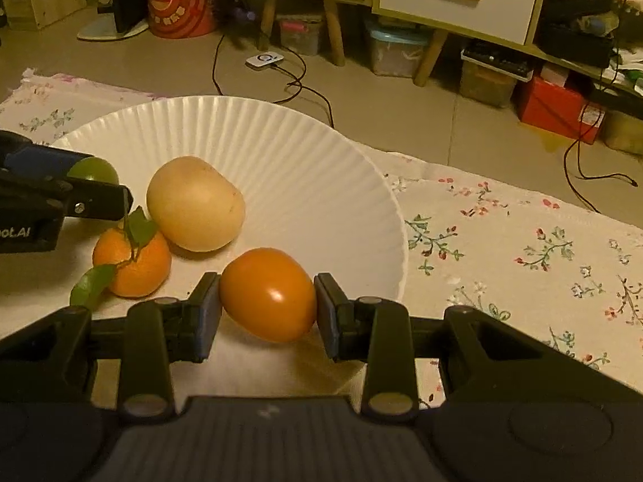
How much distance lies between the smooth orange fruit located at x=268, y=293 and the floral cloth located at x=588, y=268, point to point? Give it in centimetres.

22.1 centimetres

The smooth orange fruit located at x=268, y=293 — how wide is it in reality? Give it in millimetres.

35 millimetres

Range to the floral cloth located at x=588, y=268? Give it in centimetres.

20.5 centimetres

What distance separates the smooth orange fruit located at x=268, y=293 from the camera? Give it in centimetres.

13.2 centimetres

